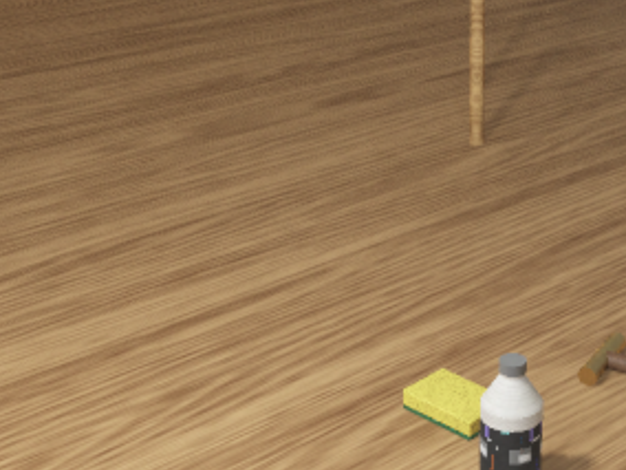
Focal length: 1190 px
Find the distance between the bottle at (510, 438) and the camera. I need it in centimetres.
126 centimeters
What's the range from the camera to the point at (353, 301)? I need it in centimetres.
178 centimeters
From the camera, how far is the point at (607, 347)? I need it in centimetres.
156 centimeters
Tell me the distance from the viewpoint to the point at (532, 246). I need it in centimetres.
193 centimeters
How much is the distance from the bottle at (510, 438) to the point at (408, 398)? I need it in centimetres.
25 centimeters
